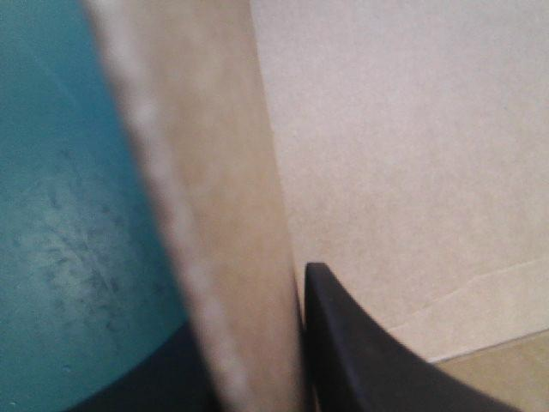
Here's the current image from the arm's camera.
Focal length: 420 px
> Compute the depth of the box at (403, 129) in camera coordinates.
170 millimetres.
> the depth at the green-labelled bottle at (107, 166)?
Can't see any green-labelled bottle.
